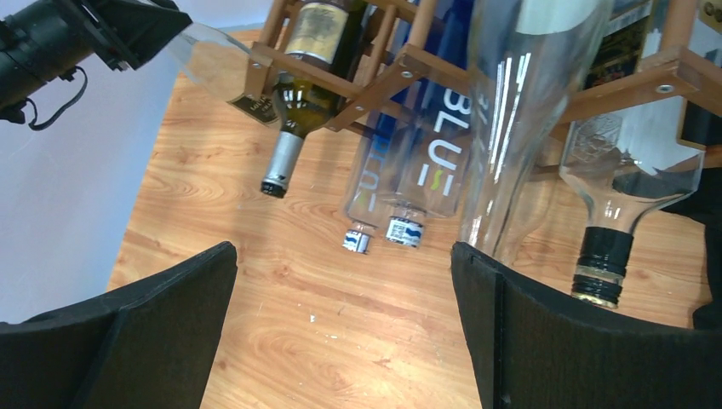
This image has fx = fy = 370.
Prompt: If the image were rotated by two quarter turns, would the rack seen at (673, 74) sit on the left or right?
[A] left [B] right
Response: [A] left

Prompt: If the rack seen at (673, 74) were pushed sideways toward the image's nearest edge, would it go right or left?
[A] right [B] left
Response: [A] right

